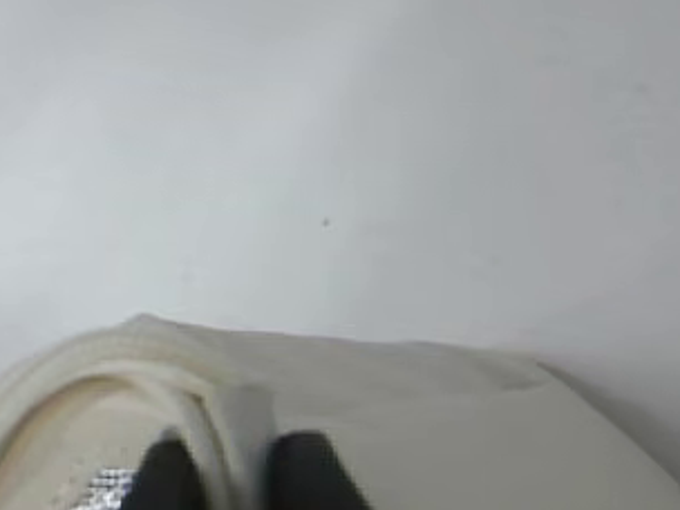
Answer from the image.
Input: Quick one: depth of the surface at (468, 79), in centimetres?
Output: The depth is 22.7 centimeters.
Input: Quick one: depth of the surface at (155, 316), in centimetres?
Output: The depth is 27.5 centimeters.
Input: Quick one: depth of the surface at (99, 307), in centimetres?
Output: The depth is 28.8 centimeters.
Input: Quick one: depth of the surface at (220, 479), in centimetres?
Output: The depth is 10.3 centimeters.
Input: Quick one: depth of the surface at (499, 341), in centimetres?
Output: The depth is 21.7 centimeters.
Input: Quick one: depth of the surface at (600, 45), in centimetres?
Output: The depth is 21.0 centimeters.
